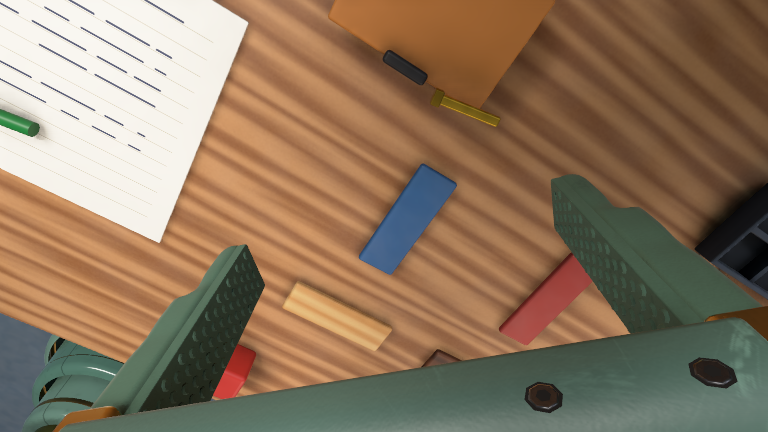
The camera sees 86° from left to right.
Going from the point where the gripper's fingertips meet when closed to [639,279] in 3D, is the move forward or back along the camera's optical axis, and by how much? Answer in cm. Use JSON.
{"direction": "back", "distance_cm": 6.3}

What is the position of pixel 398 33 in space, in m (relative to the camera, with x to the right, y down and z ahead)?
(0.010, -0.131, 0.298)

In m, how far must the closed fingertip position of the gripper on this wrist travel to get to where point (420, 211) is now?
0.245

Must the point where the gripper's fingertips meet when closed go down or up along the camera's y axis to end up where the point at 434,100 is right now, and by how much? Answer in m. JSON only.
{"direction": "up", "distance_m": 0.091}

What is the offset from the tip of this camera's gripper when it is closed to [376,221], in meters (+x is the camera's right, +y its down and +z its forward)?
(-0.012, -0.002, 0.258)

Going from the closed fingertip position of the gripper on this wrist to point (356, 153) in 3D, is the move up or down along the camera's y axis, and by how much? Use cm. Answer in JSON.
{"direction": "up", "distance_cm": 6.5}

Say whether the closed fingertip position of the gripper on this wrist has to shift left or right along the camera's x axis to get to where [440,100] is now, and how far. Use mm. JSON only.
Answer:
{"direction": "right", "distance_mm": 36}

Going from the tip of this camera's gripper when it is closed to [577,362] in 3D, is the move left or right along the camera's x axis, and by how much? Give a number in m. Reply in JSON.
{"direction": "right", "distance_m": 0.022}

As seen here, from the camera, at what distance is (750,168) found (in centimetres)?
37.5

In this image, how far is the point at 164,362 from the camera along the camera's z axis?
0.103 metres

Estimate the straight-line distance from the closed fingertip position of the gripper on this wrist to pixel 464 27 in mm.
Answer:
207

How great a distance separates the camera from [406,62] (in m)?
0.301

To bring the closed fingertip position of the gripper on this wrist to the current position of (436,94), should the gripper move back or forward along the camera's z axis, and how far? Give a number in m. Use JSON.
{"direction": "forward", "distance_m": 0.147}

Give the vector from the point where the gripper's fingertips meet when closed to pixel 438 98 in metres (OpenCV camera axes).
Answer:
(0.035, -0.093, 0.148)

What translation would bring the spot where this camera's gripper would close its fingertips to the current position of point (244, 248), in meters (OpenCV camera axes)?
(-0.056, 0.005, 0.000)

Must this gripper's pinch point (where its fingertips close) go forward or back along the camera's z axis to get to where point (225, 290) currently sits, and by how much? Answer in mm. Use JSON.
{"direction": "back", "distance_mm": 18}

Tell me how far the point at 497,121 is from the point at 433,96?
0.052 m

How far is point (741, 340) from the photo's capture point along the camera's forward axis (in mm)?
55
